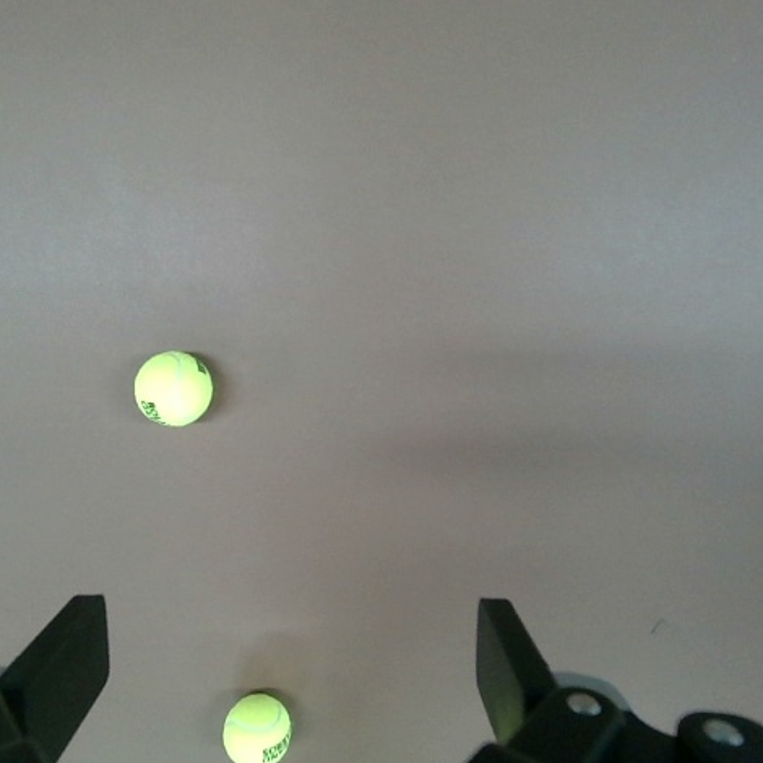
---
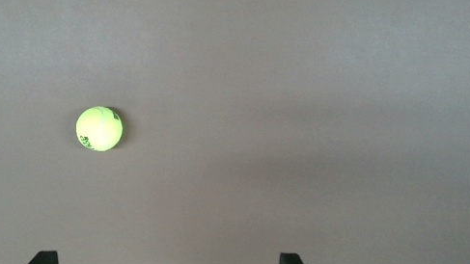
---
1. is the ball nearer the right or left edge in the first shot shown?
Left.
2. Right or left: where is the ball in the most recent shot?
Left.
